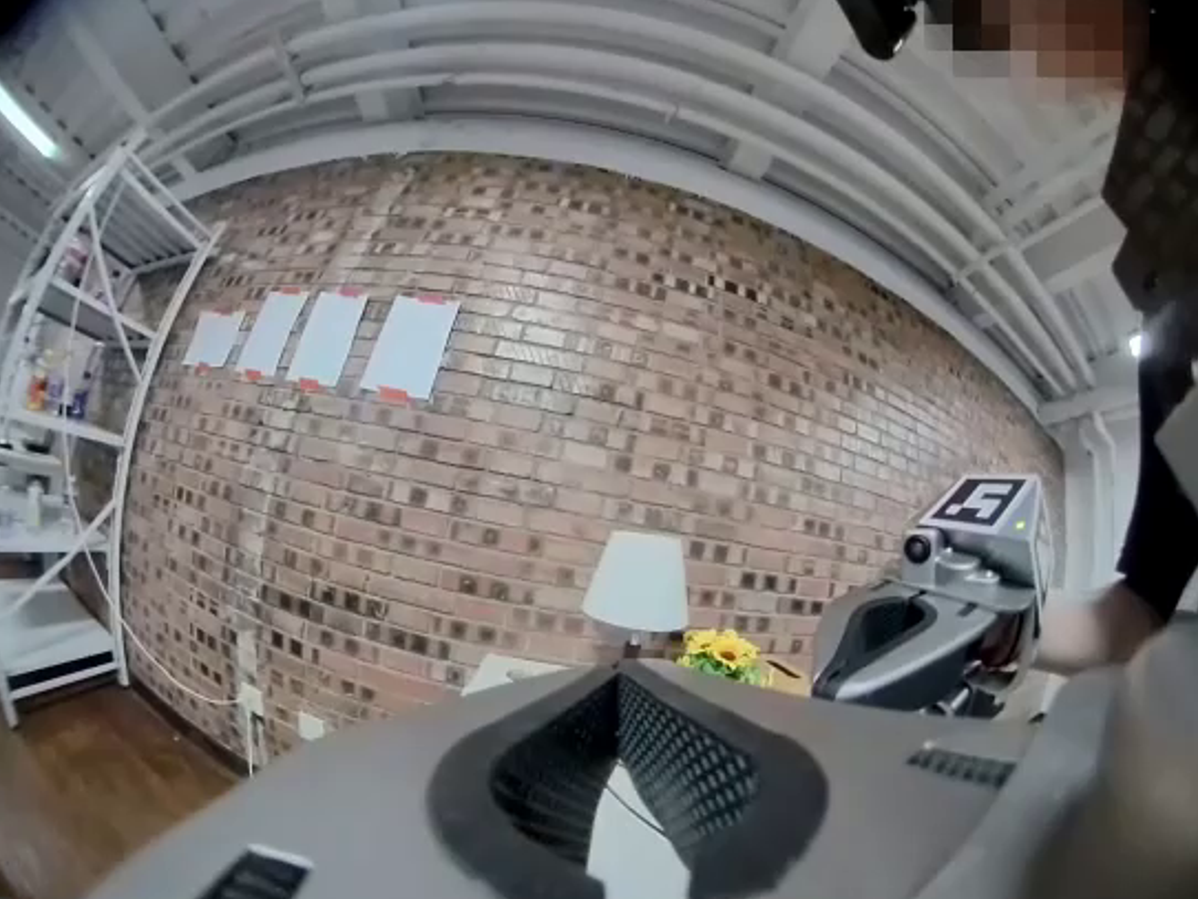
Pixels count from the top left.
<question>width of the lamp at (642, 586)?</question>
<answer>roughly 18.0cm</answer>
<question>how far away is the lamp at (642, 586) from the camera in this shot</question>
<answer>roughly 58.4cm</answer>
